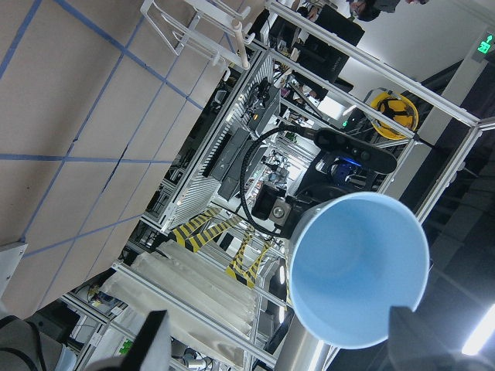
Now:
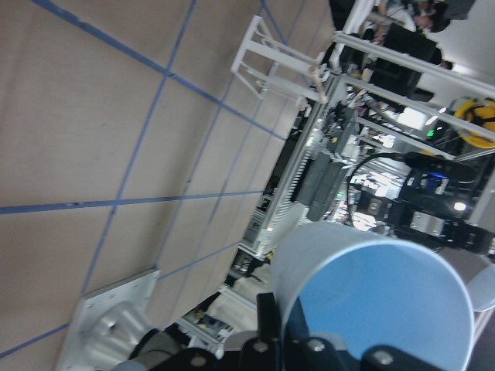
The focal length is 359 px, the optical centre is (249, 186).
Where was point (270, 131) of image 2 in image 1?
[185, 96]
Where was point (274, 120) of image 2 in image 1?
[192, 84]
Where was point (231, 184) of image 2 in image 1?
[133, 149]
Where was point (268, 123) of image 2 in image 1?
[184, 86]
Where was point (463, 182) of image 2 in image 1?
[381, 173]
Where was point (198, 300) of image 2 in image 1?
[84, 278]
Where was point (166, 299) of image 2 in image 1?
[42, 276]
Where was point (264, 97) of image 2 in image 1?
[181, 54]
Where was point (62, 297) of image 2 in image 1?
out of view
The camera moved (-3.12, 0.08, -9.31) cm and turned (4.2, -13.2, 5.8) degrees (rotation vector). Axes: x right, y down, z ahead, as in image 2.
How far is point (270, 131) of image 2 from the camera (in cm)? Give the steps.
Match in image 1: (185, 96)
Lens distortion: small
Corrected for the turn = (185, 96) rotated by (-4.2, 13.2, -5.8) degrees = (261, 127)
Disparity in x = 261 - 270 = -9 px, too small to triangulate
Depth by eye ≈ 124.5 cm
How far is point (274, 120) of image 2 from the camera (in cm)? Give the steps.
Match in image 1: (192, 84)
Lens distortion: small
Corrected for the turn = (192, 84) rotated by (-4.2, 13.2, -5.8) degrees = (267, 115)
Disparity in x = 267 - 274 = -7 px, too small to triangulate
Depth by eye ≈ 123.2 cm
